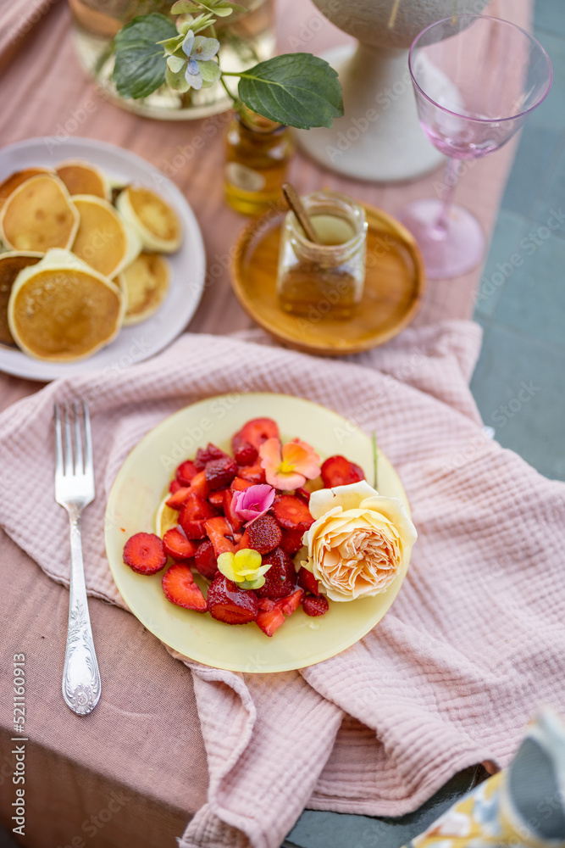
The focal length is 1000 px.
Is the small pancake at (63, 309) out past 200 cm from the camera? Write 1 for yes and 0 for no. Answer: 0
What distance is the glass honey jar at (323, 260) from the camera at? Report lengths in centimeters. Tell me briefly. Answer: Approximately 67.4 cm.
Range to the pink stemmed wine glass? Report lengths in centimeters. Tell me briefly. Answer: Maybe 65.6 cm.
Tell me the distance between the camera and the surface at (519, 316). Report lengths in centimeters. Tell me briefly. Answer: I'd say 90.1 cm.
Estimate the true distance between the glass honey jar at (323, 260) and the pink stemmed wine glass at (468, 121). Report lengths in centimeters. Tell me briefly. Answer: 13.0 cm
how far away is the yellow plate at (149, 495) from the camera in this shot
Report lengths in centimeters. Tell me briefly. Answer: 64.3 cm from the camera.
